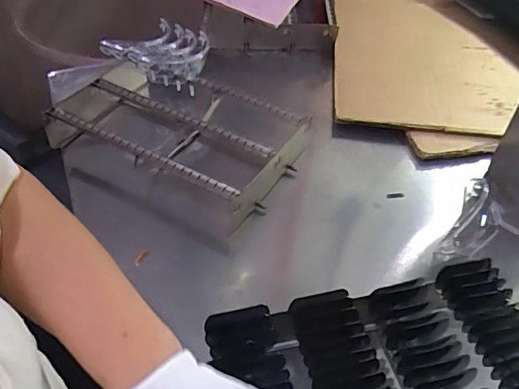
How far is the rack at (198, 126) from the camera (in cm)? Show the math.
Edges: (48, 76), (295, 170)
Real span ~ 37.9 cm
Apparent span = sqrt((295 - 48)**2 + (170 - 76)**2) = 264 px
Focal length ~ 500 px
Depth = focal length * real span / apparent span = 500 * 37.9 / 264 = 71.8 cm
